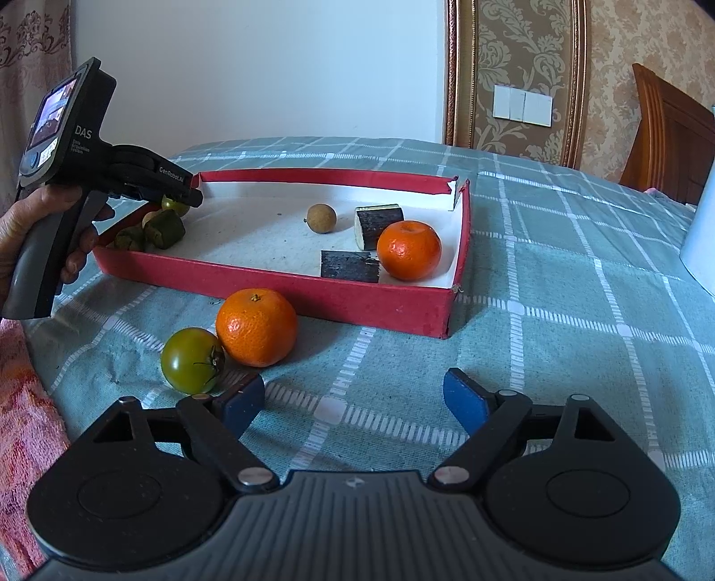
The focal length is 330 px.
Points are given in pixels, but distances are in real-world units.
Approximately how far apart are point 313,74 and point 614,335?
893 mm

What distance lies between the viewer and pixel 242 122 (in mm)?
838

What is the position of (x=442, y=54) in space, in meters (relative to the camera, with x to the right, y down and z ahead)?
(0.222, -0.613, 0.656)

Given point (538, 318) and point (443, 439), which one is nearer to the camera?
point (443, 439)

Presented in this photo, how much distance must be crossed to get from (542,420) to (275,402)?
0.390 ft

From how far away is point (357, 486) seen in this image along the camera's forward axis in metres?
0.05

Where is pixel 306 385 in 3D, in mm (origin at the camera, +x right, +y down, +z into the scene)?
(-24, 43, 162)

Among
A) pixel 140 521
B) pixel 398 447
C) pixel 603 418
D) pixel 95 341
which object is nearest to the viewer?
pixel 140 521

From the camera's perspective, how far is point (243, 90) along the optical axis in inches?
30.62

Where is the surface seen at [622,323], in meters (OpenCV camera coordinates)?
(0.196, 0.018, 0.186)

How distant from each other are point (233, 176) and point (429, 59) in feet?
2.23

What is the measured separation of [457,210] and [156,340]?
0.28 m

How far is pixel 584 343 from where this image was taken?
17.5 cm

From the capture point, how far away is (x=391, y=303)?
175 millimetres

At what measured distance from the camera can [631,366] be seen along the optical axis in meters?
0.15

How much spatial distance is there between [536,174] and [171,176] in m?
0.50

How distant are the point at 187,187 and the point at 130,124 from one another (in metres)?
0.98

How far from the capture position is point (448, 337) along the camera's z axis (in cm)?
18.7

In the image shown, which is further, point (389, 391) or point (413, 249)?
point (413, 249)

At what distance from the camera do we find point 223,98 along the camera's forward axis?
791 mm

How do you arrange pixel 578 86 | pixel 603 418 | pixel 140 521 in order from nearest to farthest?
pixel 140 521, pixel 603 418, pixel 578 86

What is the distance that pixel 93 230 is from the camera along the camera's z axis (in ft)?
0.67

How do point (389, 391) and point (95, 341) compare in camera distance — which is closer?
point (389, 391)
